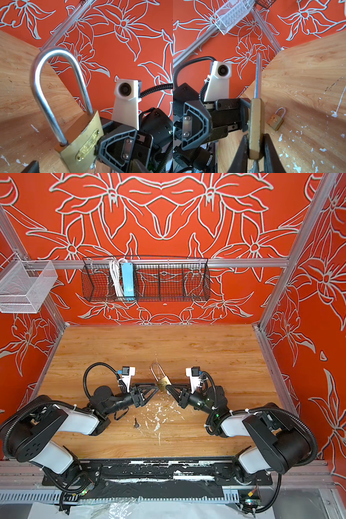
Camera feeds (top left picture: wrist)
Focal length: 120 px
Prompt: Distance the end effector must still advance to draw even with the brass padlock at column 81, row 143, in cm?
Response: 2.0 cm.

